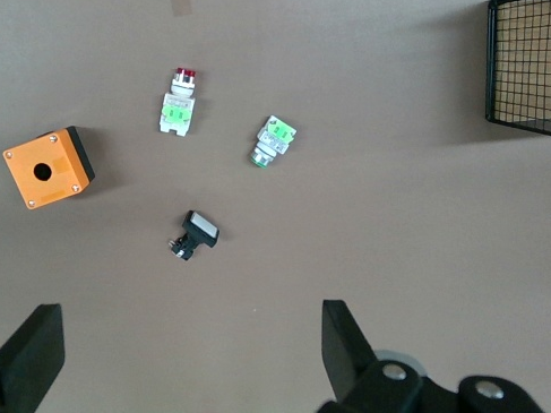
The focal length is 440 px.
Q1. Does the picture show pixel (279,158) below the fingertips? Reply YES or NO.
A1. NO

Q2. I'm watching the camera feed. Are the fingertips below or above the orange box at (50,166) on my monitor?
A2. below

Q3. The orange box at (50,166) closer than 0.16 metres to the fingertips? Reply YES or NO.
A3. NO

